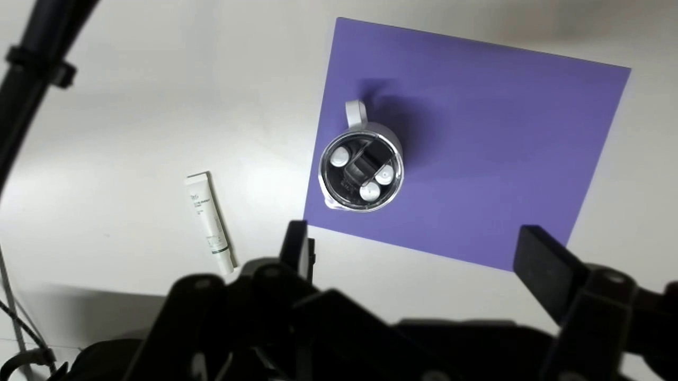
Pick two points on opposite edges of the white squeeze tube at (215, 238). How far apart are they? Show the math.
Actual size: about 14.2 cm
Edge pixels: (194, 175), (227, 273)
Apparent size = sqrt((227 - 194)^2 + (273 - 175)^2) = 103 px
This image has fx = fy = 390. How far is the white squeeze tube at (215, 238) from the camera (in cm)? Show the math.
Depth = focal length * actual size / apparent size = 390 * 14.2 / 103 = 53.8 cm
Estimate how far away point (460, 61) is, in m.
0.442
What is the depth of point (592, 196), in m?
0.460
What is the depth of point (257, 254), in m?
0.545
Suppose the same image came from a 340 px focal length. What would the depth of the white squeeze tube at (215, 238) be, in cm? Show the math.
Depth = focal length * actual size / apparent size = 340 * 14.2 / 103 = 46.9 cm
